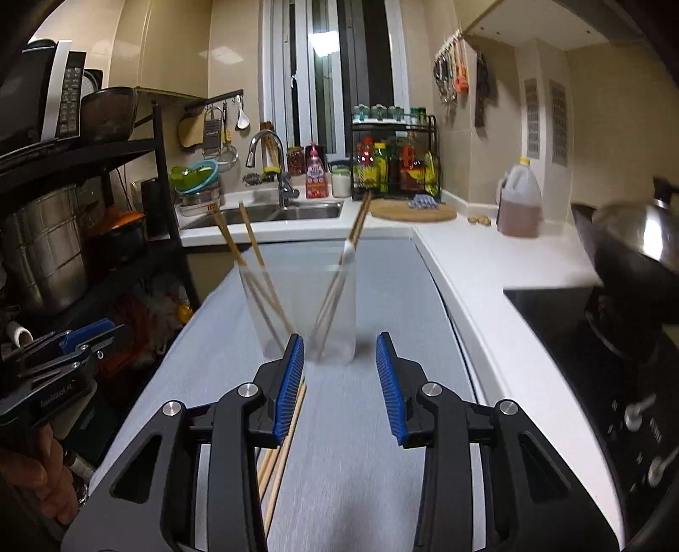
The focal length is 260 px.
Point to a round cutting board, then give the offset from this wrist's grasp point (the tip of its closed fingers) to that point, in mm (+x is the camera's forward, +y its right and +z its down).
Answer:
[414,210], offset (745, 265, -272)

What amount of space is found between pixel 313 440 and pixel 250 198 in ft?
4.33

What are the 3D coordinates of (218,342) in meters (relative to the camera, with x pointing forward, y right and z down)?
(0.407, -0.209, 0.111)

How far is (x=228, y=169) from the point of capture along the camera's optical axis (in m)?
1.23

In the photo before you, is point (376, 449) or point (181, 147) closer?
point (376, 449)

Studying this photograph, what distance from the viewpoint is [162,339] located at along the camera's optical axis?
81.2cm

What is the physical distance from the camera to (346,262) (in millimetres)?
292

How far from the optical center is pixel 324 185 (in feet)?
4.02

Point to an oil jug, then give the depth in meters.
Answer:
(520, 204), 0.615 meters

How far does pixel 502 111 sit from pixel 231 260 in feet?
3.60

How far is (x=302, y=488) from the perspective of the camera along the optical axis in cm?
19.7

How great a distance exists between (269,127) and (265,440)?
1.48m

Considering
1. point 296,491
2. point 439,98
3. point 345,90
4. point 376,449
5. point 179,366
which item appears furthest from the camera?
point 345,90

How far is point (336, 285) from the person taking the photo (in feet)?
1.02

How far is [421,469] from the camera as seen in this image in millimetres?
206

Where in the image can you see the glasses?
[332,310]

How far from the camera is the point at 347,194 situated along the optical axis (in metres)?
1.22

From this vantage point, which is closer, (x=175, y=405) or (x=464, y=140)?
(x=175, y=405)

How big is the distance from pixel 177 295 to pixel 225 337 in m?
0.65

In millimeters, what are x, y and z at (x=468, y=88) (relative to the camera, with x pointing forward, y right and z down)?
(626, 435, -638)
